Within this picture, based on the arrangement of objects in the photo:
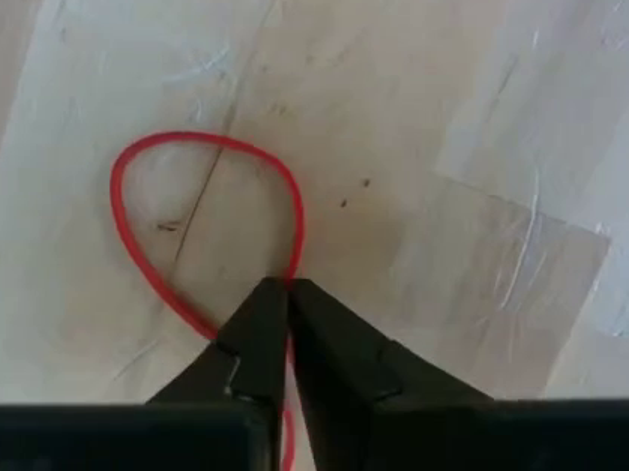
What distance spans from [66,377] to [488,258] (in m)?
0.087

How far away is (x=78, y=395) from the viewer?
9.5 cm

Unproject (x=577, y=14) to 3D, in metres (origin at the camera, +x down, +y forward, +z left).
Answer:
(-0.039, 0.092, -0.046)

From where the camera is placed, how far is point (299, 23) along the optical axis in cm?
8.6

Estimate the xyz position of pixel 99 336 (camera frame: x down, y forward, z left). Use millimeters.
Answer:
(20, 93, 43)

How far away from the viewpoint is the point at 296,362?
0.315 ft

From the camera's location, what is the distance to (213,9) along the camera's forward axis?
3.29 inches

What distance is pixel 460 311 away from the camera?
101 millimetres

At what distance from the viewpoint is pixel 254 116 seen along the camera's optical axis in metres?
0.088

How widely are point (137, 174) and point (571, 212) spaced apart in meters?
0.083

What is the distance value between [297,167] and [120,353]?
0.168 feet

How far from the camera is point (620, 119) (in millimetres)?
97

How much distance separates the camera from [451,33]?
0.294ft

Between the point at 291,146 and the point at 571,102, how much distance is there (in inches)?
2.03

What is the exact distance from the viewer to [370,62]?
0.089 m

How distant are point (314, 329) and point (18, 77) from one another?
70mm

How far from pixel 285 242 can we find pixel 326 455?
0.038 m

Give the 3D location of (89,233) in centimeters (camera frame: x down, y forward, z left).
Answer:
(0.0, 8.9, 4.3)

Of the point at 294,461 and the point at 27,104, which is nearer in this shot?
the point at 27,104
